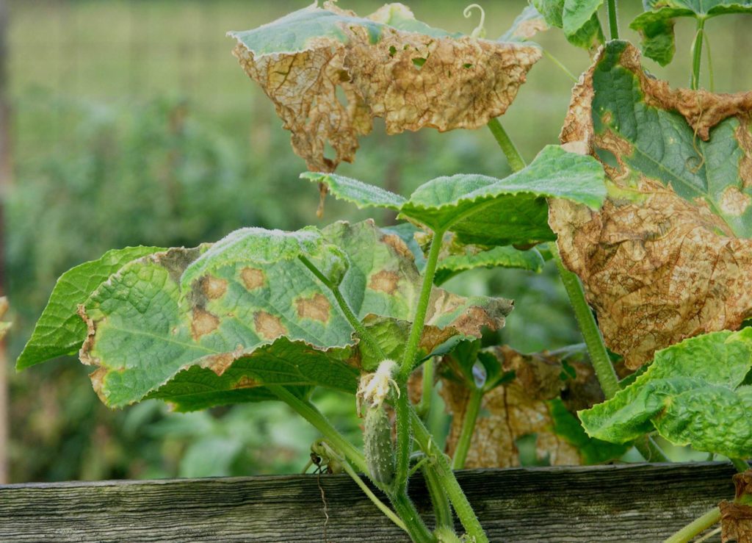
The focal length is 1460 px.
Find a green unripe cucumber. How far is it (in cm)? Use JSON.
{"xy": [379, 445], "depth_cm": 47.7}
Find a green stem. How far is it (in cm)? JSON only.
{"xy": [586, 319], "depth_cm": 57.4}
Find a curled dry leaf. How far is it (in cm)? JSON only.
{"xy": [520, 411], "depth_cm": 66.8}
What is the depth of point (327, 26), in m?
0.530
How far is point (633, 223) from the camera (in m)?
0.502
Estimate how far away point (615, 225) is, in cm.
50.0
